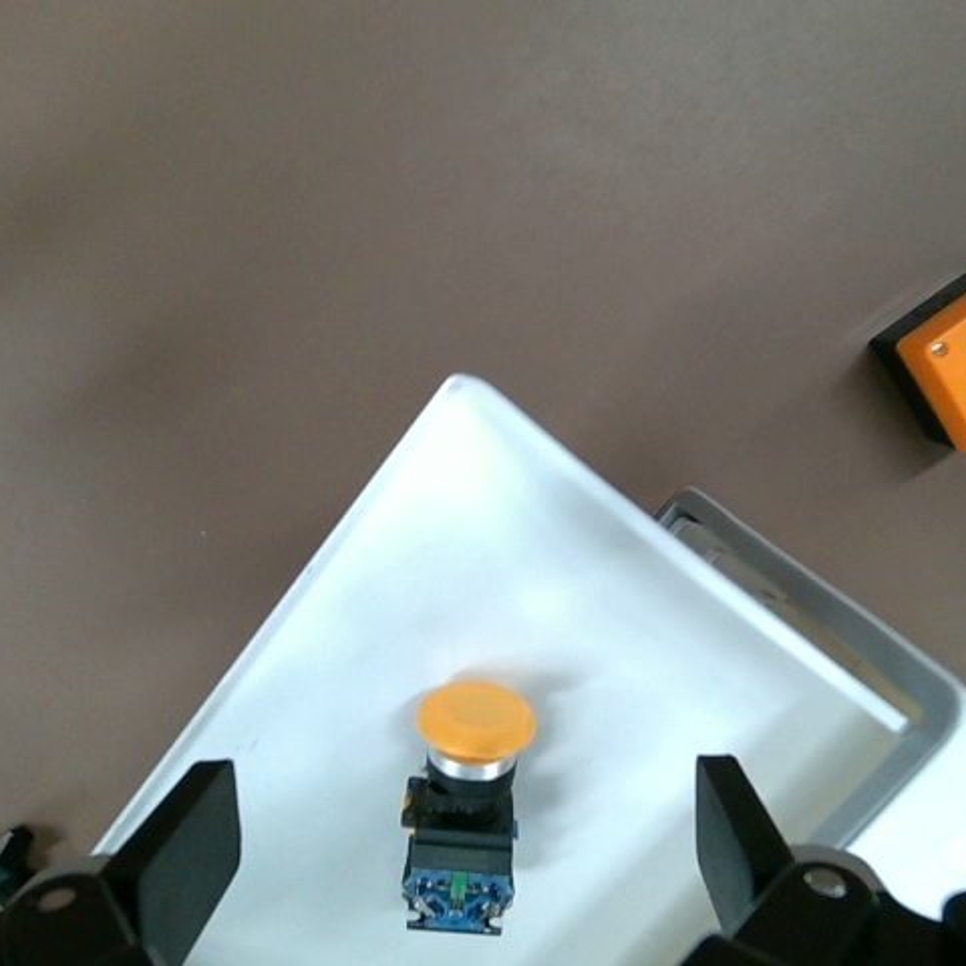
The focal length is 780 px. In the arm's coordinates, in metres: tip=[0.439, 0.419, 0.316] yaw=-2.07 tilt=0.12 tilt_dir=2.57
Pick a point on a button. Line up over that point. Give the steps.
Button: at (473, 785)
Where the gripper would land: (484, 604)
Offset right in the picture ≈ -0.003 m
Offset up in the picture ≈ -0.048 m
Picture right, in the arm's axes = (cos(yaw), sin(yaw)) = (cos(-2.07), sin(-2.07)) = (-0.479, -0.878)
Picture up, in the arm's axes = (-sin(yaw), cos(yaw)) = (0.878, -0.479)
Move = offset right × picture right + offset up × picture up = -0.003 × (-0.479, -0.878) + (-0.048) × (0.878, -0.479) = (-0.041, 0.026) m
New position = tip + move = (0.439, 0.419) + (-0.041, 0.026) = (0.398, 0.445) m
Length of the move = √((-0.041)² + 0.026²) = 0.049 m
Lined up before the move (within 0.02 m)? 0.049 ≥ 0.02, so no
